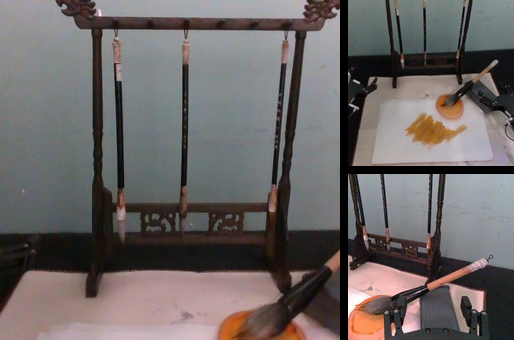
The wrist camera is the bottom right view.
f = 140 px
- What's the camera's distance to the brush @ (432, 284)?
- 254 mm
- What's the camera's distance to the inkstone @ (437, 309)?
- 231 mm
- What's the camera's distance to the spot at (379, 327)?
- 233 mm
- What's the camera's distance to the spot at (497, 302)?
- 313 mm
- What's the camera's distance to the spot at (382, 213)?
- 551 mm
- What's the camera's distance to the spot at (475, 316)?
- 135 mm
